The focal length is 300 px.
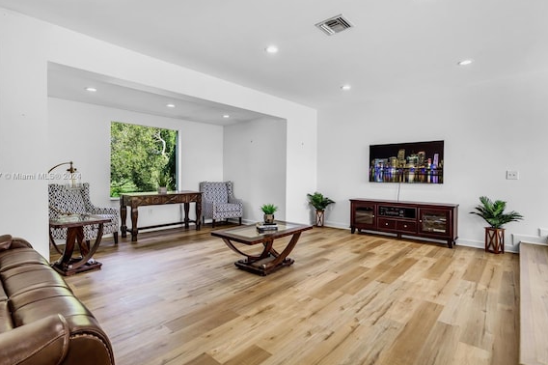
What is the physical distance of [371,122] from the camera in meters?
5.70

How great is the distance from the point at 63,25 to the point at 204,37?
133 cm

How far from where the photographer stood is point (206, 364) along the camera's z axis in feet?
5.76

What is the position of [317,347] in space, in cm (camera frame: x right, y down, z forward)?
(28, 107, 196)

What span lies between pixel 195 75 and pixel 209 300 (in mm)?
2892

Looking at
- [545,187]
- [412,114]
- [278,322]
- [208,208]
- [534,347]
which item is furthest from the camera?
[208,208]

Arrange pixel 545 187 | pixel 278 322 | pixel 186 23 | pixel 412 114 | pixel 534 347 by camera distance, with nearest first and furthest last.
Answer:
1. pixel 534 347
2. pixel 278 322
3. pixel 186 23
4. pixel 545 187
5. pixel 412 114

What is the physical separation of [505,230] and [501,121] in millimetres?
1601

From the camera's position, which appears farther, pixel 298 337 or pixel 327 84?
pixel 327 84

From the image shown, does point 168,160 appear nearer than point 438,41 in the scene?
No

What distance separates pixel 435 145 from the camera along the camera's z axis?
4.97m

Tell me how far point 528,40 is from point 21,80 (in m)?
4.99

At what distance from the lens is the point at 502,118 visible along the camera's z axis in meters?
4.44

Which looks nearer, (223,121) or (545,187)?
(545,187)

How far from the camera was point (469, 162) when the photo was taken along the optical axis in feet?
15.5

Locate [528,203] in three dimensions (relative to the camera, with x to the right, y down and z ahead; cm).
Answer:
(359, 29, 428)

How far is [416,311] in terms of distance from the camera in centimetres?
248

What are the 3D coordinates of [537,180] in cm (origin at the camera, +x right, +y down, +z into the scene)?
(367, -4, 422)

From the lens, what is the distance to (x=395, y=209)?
512 centimetres

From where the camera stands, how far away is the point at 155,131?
6186mm

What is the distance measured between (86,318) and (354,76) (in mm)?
4243

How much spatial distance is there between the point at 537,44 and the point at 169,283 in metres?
4.68

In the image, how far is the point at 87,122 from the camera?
511 centimetres
